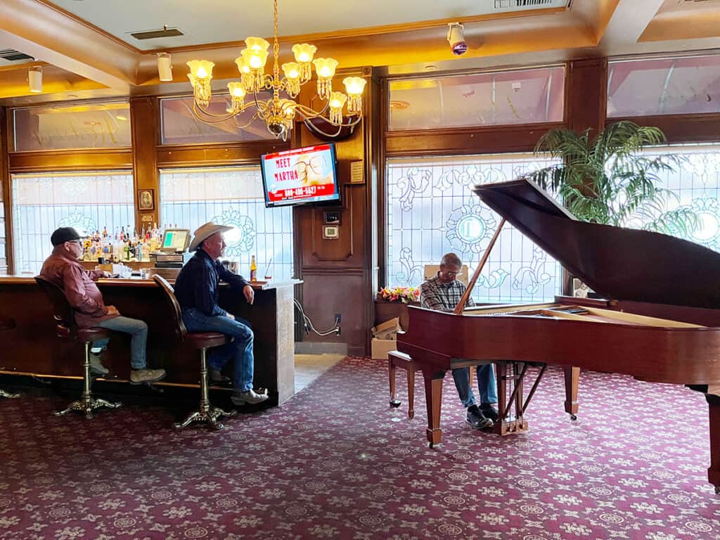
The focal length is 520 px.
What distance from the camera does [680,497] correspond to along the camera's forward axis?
263 cm

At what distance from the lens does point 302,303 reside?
6.23 metres

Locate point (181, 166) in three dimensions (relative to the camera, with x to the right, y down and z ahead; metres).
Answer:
(-2.27, -1.31, 6.65)

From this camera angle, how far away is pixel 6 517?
249 cm

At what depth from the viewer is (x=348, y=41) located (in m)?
5.80

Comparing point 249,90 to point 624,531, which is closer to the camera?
point 624,531

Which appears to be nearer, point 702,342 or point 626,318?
point 702,342

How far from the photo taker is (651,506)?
254cm

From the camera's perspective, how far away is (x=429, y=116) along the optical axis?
19.8 ft

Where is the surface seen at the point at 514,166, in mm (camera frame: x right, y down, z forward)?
(1737, -1167, 5879)

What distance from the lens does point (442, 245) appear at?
6.09 m

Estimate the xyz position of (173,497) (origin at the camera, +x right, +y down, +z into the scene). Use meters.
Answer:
(-0.95, 1.16, 2.67)

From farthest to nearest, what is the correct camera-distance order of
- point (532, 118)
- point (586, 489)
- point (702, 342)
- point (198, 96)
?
1. point (532, 118)
2. point (198, 96)
3. point (586, 489)
4. point (702, 342)

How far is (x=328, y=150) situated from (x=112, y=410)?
3305mm

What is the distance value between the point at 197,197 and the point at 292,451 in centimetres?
434

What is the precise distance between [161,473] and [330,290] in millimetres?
3393

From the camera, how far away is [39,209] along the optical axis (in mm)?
7234

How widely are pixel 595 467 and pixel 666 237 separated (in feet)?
4.58

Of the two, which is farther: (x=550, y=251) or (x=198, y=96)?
(x=198, y=96)

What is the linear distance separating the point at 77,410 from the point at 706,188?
6222mm

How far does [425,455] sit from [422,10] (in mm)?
4235

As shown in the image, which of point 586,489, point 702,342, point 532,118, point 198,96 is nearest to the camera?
point 702,342

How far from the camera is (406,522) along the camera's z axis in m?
2.41
